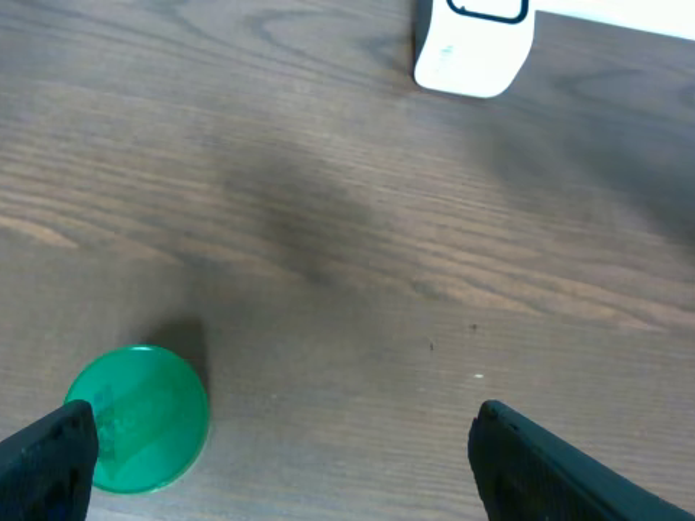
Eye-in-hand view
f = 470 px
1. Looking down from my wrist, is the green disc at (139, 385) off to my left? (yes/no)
Yes.
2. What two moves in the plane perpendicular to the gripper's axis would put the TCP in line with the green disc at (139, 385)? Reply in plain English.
It's 6.3 centimetres to the left and 7.3 centimetres down.
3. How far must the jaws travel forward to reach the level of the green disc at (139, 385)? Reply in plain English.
9.6 centimetres in the pointing direction.
